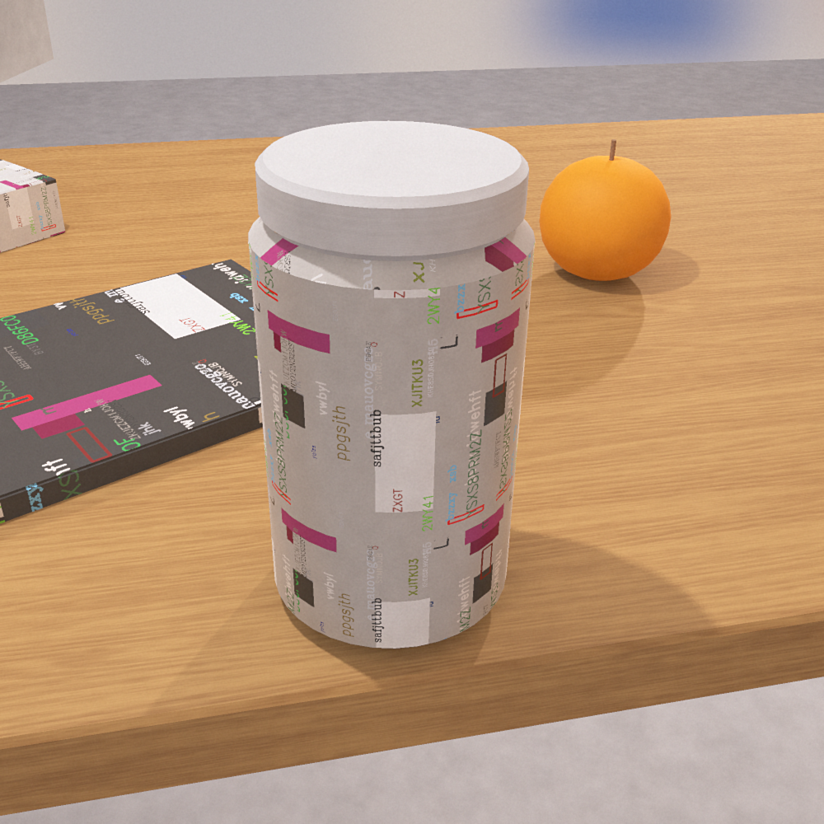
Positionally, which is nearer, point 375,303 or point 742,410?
point 375,303

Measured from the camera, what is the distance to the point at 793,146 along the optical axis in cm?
74.1

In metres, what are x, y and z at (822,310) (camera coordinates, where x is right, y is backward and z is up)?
(0.208, -0.486, 0.052)

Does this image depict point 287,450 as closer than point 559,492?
Yes

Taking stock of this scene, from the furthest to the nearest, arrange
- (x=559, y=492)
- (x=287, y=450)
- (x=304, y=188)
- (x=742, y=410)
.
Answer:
1. (x=742, y=410)
2. (x=559, y=492)
3. (x=287, y=450)
4. (x=304, y=188)

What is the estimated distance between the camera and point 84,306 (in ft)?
1.487

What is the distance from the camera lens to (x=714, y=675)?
299 mm

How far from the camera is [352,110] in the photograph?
167.75 inches

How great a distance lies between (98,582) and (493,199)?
0.585 feet

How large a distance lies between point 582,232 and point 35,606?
0.311 m

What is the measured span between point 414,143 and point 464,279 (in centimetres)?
4.7

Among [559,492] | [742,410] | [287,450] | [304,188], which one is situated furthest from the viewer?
[742,410]

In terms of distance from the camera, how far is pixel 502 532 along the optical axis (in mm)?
276

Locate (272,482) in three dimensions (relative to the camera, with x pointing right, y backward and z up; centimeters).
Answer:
(-3.9, -26.9, -2.0)

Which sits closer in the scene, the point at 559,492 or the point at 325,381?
the point at 325,381

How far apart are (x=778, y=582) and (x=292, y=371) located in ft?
0.579

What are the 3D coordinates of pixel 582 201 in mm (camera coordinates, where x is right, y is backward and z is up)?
(85, -477, 105)

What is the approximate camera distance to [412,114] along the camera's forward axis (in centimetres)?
421.5

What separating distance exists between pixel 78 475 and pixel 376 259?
0.573 ft

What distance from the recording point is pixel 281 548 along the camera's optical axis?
0.277m

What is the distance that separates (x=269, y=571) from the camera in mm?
310

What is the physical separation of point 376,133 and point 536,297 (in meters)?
0.252

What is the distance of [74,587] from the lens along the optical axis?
0.302 metres
